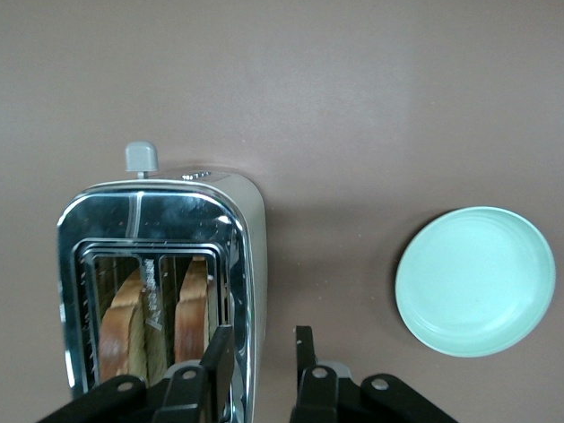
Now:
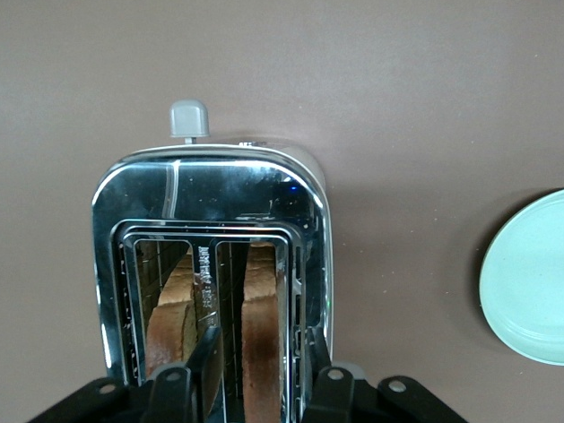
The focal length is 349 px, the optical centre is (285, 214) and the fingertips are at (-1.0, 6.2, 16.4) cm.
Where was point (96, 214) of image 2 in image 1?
[61, 235]
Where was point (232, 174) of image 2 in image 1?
[171, 203]
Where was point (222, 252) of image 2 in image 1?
[167, 264]
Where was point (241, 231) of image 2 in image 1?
[180, 248]
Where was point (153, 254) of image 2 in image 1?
[110, 267]
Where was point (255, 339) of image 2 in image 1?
[185, 333]
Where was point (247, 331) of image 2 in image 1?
[179, 326]
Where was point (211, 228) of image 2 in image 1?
[155, 246]
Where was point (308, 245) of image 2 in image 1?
[231, 258]
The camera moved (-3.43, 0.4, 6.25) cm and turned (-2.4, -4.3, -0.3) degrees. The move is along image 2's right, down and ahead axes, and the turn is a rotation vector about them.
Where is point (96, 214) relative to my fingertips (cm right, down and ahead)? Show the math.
In image 1: (61, 235)
Lens distortion: small
Corrected for the turn = (61, 235) rotated by (2.4, 4.3, 0.3) degrees = (97, 219)
Parallax in y = 219 - 214 = 5 px, too small to triangulate
Depth ≈ 21.1 cm
Right of the camera = (x - centre x) · depth / focal length = (96 - 285) · 21.1 / 349 = -11.4 cm
Down from the camera = (y - centre y) · depth / focal length = (214 - 214) · 21.1 / 349 = 0.0 cm
Offset = (right, down, depth) - fingertips = (-11.4, 0.0, 21.1) - (-1.0, 6.2, 16.4) = (-10.4, -6.2, 4.7) cm
Between the fingers? no
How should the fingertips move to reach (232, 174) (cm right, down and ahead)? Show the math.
In image 1: (171, 203)
Lens distortion: small
Corrected for the turn = (171, 203) rotated by (2.4, 4.3, 0.3) degrees = (199, 188)
Parallax in x = 199 - 232 = -33 px
Pixels from centre = 199 - 285 = -86 px
Depth = (focal length · move right - pixels from centre · move ahead) / parallax = (349 · (-3.43) - (-86) · 6.25) / (-33) = (-1197.07 - (-537.5)) / (-33) = -659.57 / (-33) = 20.0 cm
Right of the camera = (x - centre x) · depth / focal length = (232 - 285) · 20.0 / 349 = -3.0 cm
Down from the camera = (y - centre y) · depth / focal length = (174 - 214) · 20.0 / 349 = -2.3 cm
Offset = (right, down, depth) - fingertips = (-3.0, -2.3, 20.0) - (-1.0, 6.2, 16.4) = (-2.0, -8.5, 3.6) cm
Between the fingers? no
